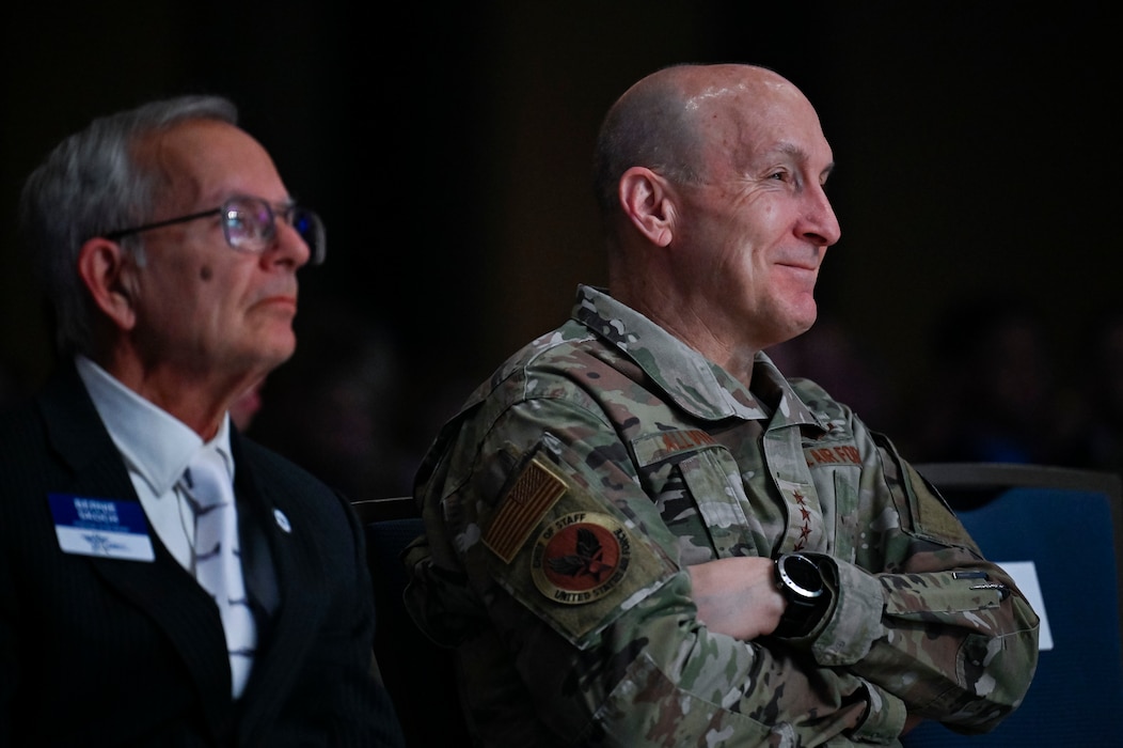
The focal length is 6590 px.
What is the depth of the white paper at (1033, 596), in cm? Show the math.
Edges: (1008, 561), (1052, 650)
True size: about 9.3 cm
Size in pixels = sqrt((1052 - 1008)^2 + (650 - 561)^2) = 99 px
Depth = focal length * true size / size in pixels = 6590 * 9.3 / 99 = 619.1 cm
